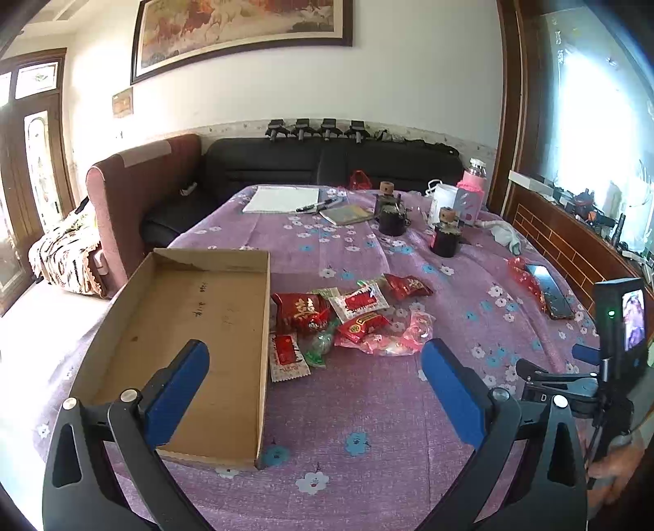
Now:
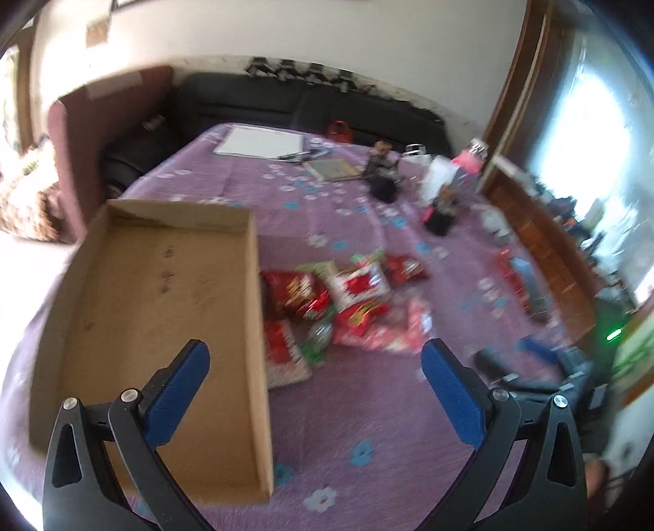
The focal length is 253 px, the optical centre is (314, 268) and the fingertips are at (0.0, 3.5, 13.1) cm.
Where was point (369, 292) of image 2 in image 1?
[368, 307]
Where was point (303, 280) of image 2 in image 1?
[308, 300]
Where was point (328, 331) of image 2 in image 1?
[328, 339]
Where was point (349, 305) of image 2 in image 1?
[350, 318]
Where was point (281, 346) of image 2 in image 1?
[286, 352]
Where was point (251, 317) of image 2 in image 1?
[263, 330]
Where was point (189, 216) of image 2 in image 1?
[218, 260]
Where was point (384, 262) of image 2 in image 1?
[385, 282]
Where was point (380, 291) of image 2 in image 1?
[379, 305]
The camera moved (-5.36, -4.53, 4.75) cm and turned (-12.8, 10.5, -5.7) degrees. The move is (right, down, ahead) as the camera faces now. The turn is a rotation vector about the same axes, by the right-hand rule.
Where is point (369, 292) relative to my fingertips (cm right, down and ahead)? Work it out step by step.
Same point in image 1: (368, 307)
Lens distortion: small
Without the rotation = (368, 307) rotated by (12.8, -10.5, 5.7) degrees = (319, 253)
Parallax in x = 319 - 369 = -50 px
Pixels from centre = 319 - 314 = 5 px
Depth = (focal length * move right - pixels from centre * move ahead) / parallax = (253 * (-5.36) - 5 * 4.75) / (-50) = (-1356.08 - 23.75) / (-50) = -1379.83 / (-50) = 27.6 cm
Right of the camera = (x - centre x) * depth / focal length = (369 - 314) * 27.6 / 253 = 6.0 cm
Down from the camera = (y - centre y) * depth / focal length = (292 - 268) * 27.6 / 253 = 2.6 cm
Offset = (right, down, depth) - fingertips = (6.0, 2.6, 27.6) - (0.0, 3.5, 13.1) = (6.0, -0.9, 14.5) cm
Between the fingers? no
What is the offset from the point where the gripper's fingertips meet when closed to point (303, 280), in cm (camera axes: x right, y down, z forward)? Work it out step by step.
Same point in image 1: (308, 300)
Lens distortion: small
Without the rotation = (308, 300) rotated by (12.8, -10.5, 5.7) degrees = (260, 240)
Parallax in x = 260 - 303 = -43 px
Pixels from centre = 260 - 314 = -54 px
Depth = (focal length * move right - pixels from centre * move ahead) / parallax = (253 * (-5.36) - (-54) * 4.75) / (-43) = (-1356.08 - (-256.5)) / (-43) = -1099.58 / (-43) = 25.6 cm
Right of the camera = (x - centre x) * depth / focal length = (303 - 314) * 25.6 / 253 = -1.1 cm
Down from the camera = (y - centre y) * depth / focal length = (280 - 268) * 25.6 / 253 = 1.2 cm
Offset = (right, down, depth) - fingertips = (-1.1, 1.2, 25.6) - (0.0, 3.5, 13.1) = (-1.1, -2.3, 12.5) cm
Between the fingers? no
